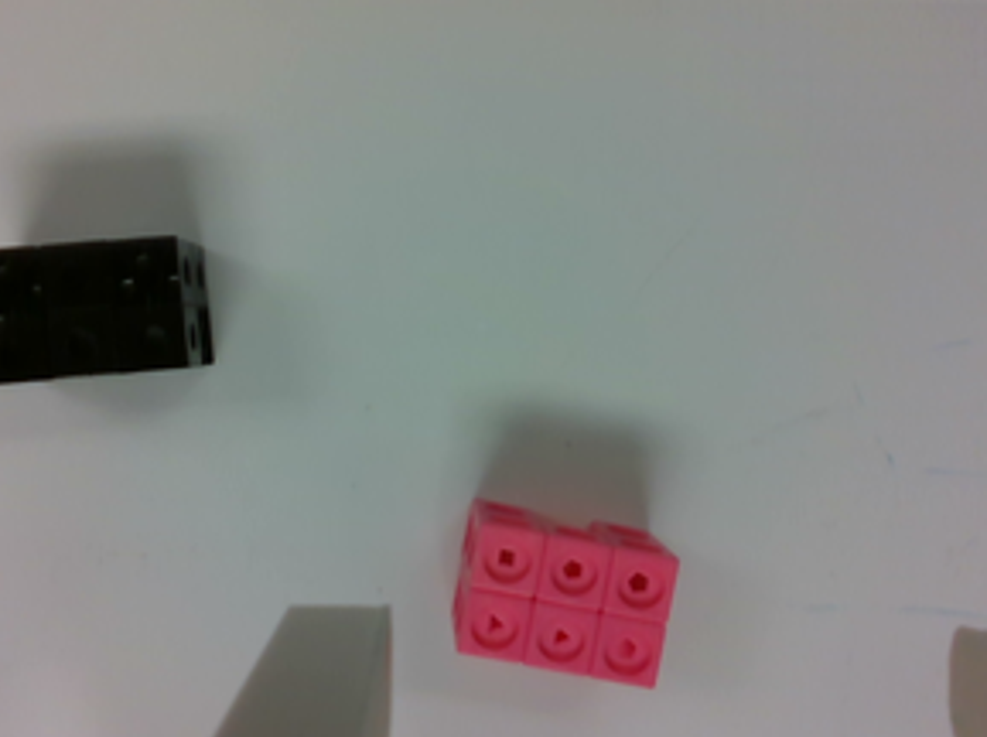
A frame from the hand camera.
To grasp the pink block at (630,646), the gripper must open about 18 mm.
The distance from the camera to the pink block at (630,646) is 308 mm.
